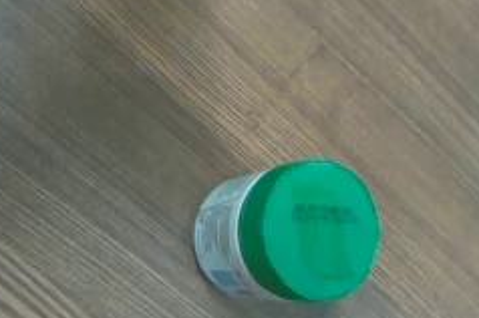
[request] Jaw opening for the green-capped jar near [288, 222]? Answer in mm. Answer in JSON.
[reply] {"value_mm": 61}
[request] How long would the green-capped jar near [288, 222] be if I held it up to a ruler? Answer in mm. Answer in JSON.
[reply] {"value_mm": 97}
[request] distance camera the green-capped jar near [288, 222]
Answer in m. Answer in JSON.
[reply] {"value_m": 0.296}
